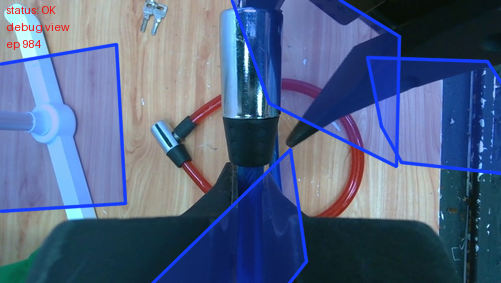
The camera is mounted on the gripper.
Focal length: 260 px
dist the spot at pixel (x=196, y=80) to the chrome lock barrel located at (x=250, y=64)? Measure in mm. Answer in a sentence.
As the crow flies, the spot at pixel (x=196, y=80) to the chrome lock barrel located at (x=250, y=64) is 249 mm.

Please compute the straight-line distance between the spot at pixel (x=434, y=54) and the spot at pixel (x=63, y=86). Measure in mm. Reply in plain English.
Straight-line distance, the spot at pixel (x=434, y=54) to the spot at pixel (x=63, y=86): 462 mm.

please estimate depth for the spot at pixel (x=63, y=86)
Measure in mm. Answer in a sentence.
The spot at pixel (x=63, y=86) lies at roughly 381 mm from the camera.

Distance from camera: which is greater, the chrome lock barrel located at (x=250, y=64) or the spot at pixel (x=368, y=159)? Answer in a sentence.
Comparing the chrome lock barrel located at (x=250, y=64) with the spot at pixel (x=368, y=159), the object at greater depth is the spot at pixel (x=368, y=159).

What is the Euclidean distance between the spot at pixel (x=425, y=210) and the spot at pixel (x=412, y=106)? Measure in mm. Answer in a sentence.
A string stretched from the spot at pixel (x=425, y=210) to the spot at pixel (x=412, y=106) would measure 107 mm.

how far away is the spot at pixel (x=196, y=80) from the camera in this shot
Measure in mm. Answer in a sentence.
The photo places the spot at pixel (x=196, y=80) at a depth of 323 mm.

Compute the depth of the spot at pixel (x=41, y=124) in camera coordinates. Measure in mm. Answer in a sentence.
The spot at pixel (x=41, y=124) appears at a camera distance of 340 mm.

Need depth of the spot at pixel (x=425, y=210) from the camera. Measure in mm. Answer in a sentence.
The estimated depth of the spot at pixel (x=425, y=210) from the camera is 253 mm.

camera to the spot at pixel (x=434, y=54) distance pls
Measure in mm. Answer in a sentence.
Relative to the camera, the spot at pixel (x=434, y=54) sits at a depth of 87 mm.

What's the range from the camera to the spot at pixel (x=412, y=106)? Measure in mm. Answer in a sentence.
The spot at pixel (x=412, y=106) has a depth from the camera of 258 mm.

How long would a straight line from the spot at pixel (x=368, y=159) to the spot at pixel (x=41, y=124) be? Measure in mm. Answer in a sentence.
The Euclidean distance from the spot at pixel (x=368, y=159) to the spot at pixel (x=41, y=124) measures 416 mm.

